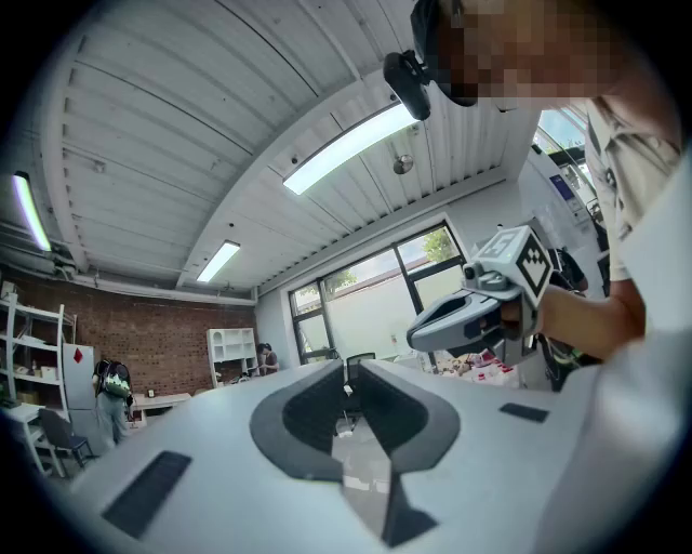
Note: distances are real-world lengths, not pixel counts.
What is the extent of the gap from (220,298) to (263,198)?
2.448 m

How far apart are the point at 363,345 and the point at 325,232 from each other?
204.4 cm

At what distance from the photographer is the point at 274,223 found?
6.438 ft

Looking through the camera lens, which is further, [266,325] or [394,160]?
[266,325]

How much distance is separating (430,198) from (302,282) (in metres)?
2.874

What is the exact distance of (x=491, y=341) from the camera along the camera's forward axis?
0.153 metres

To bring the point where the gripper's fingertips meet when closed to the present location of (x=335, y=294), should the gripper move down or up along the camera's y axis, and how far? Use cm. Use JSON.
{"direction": "down", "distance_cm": 23.5}

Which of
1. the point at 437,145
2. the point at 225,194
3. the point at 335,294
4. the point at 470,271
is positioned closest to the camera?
the point at 470,271

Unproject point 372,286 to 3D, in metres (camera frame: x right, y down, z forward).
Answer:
(0.417, 0.106, 2.897)

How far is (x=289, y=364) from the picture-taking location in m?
3.061

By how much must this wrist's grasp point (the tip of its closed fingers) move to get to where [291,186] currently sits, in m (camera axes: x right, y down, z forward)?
(-0.479, -0.819, 1.079)

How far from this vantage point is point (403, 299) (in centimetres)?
261.0

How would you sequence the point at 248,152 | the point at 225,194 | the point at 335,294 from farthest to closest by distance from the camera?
the point at 335,294 → the point at 225,194 → the point at 248,152

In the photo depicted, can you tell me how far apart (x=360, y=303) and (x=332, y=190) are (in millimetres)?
1930

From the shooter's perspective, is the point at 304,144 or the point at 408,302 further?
the point at 408,302

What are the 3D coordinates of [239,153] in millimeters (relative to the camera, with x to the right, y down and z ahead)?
(-911, -1059, 1004)

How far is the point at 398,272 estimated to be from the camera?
271.8 cm

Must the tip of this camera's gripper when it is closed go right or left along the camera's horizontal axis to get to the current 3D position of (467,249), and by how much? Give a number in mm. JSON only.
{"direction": "right", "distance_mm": 1692}

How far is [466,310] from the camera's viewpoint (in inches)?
6.10

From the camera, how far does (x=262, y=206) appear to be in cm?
162.7

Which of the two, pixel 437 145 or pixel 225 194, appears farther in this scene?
pixel 437 145

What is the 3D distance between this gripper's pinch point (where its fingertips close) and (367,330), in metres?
2.846

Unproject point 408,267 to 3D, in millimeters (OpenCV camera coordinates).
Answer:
(982, -209, 2631)

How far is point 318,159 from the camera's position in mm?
1043

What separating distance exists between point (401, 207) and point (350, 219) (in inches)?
32.37

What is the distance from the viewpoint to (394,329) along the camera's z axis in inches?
102.65

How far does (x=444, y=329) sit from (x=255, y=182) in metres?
1.844
